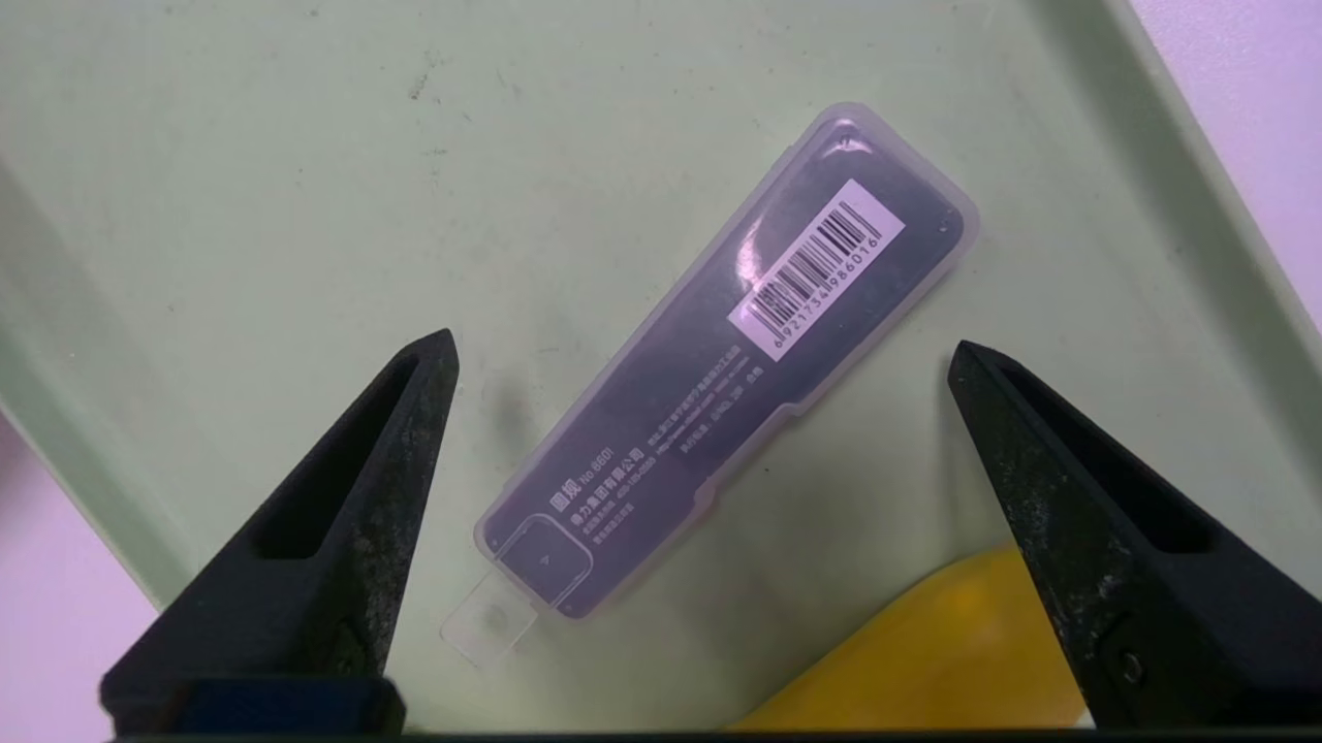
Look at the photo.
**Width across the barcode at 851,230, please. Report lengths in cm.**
1.2cm.

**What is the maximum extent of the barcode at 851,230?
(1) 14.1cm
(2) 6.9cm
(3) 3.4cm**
(3)

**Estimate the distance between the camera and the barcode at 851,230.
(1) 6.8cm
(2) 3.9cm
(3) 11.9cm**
(3)

